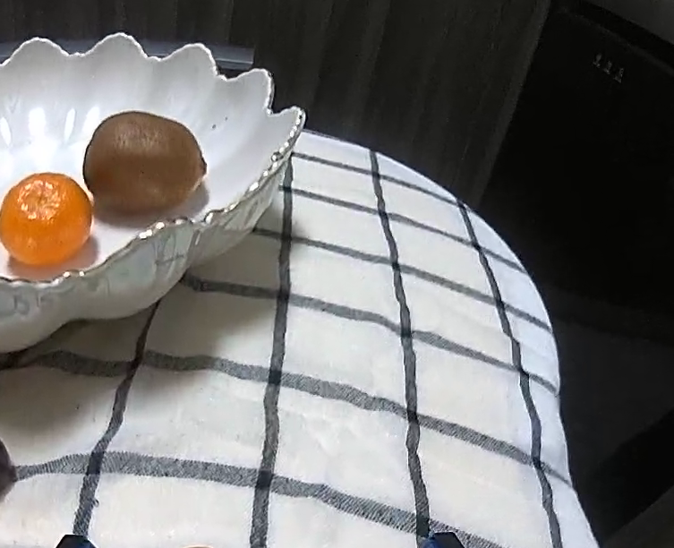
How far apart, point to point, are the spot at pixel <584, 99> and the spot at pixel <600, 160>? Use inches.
3.8in
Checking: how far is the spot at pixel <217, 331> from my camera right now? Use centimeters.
24.1cm
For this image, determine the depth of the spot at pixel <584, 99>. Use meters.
0.632m
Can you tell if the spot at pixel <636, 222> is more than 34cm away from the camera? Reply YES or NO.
YES
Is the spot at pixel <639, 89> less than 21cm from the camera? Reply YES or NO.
NO
